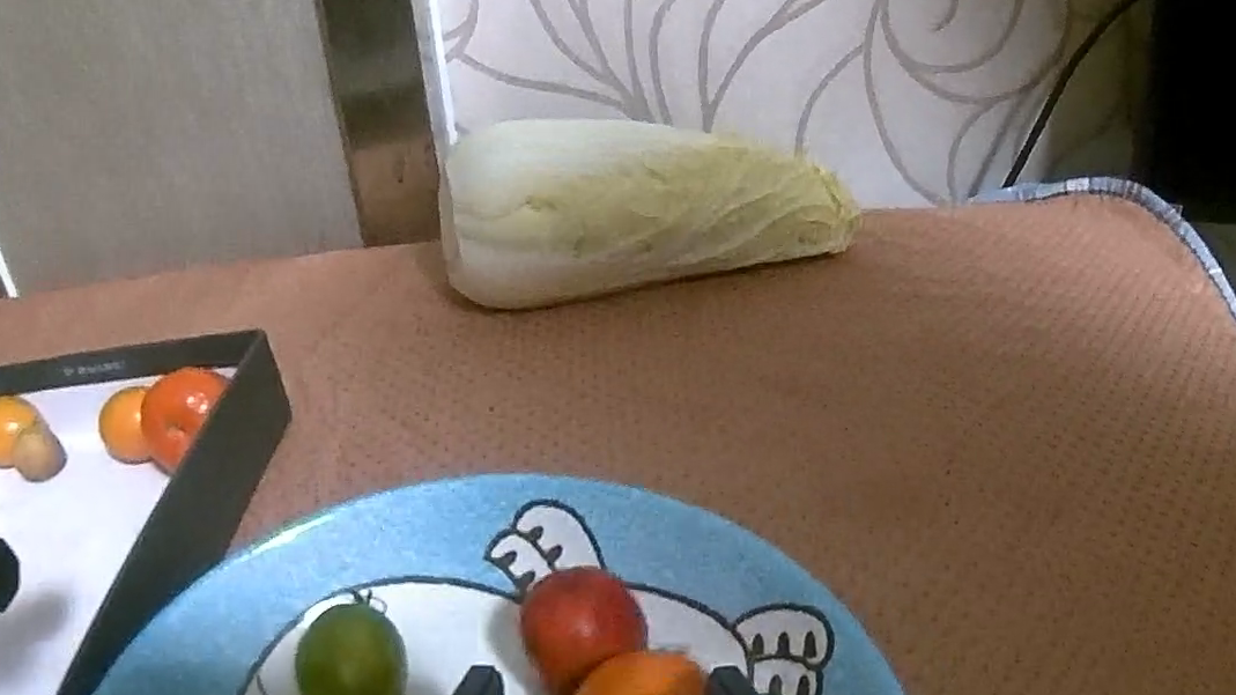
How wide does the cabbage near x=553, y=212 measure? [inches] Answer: 2.9 in
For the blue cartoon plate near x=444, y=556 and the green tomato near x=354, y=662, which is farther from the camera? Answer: the blue cartoon plate
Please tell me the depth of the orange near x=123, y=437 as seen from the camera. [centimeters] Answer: 30.5 cm
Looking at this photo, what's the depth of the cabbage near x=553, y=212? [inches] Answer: 13.6 in
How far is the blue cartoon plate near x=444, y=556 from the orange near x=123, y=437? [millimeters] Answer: 162 mm
